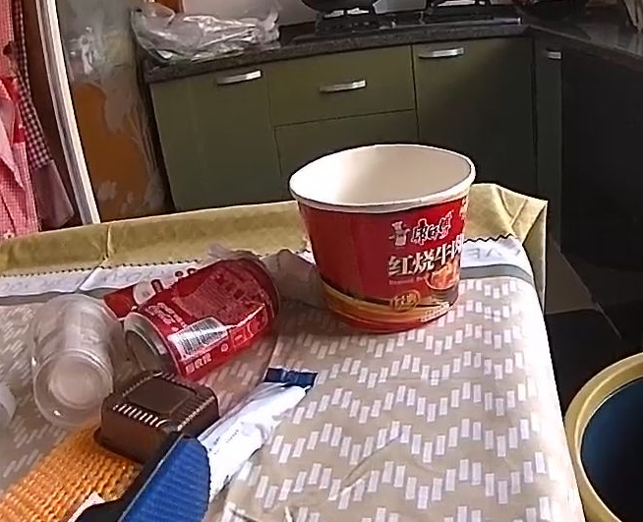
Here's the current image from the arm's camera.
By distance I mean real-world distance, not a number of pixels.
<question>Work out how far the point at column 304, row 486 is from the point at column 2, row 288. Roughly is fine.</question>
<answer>approx. 52 centimetres</answer>
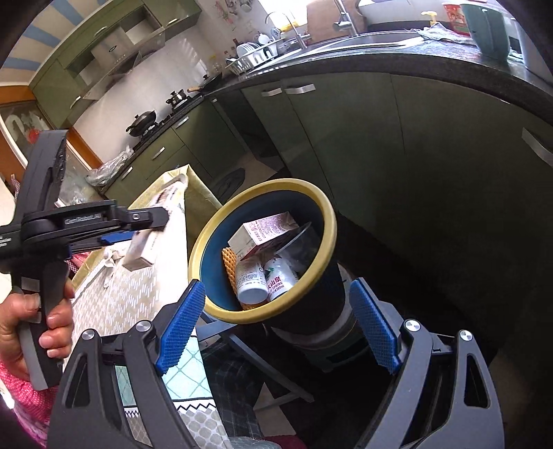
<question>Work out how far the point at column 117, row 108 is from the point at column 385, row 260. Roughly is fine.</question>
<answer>approx. 262 centimetres</answer>
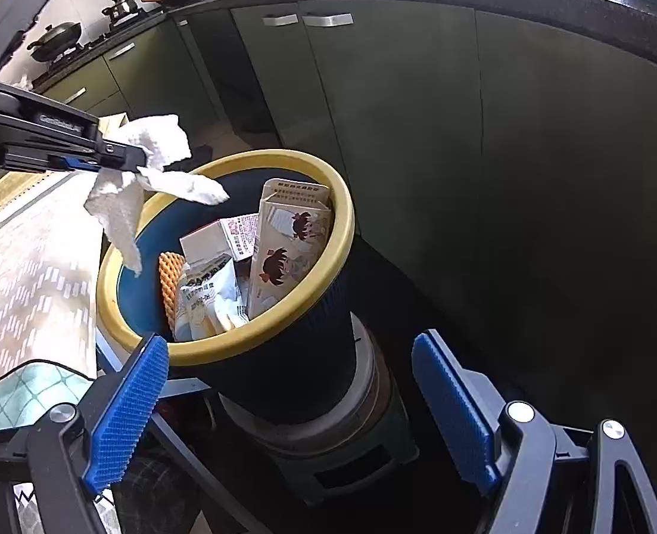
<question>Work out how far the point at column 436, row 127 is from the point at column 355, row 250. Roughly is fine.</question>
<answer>approx. 58 centimetres</answer>
